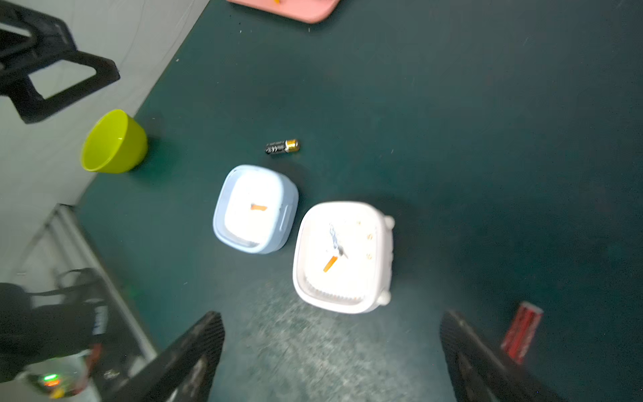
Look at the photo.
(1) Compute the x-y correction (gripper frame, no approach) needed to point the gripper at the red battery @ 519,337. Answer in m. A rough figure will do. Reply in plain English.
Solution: In the tool frame, pointing the fingers straight at the red battery @ 519,337 calls for a shift of 0.15 m to the right and 0.09 m down.
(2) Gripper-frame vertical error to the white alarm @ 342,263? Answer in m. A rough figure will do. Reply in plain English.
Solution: The up/down offset of the white alarm @ 342,263 from the tool axis, in the end effector's frame, is 0.06 m down.
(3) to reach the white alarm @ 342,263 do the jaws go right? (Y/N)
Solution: Y
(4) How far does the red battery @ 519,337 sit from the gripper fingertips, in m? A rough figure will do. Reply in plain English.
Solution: The red battery @ 519,337 lies roughly 0.19 m from the fingertips.
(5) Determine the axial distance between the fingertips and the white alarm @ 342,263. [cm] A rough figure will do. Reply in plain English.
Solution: Along the gripper's pointing direction, the white alarm @ 342,263 lies ahead of the fingertips by 10 cm.
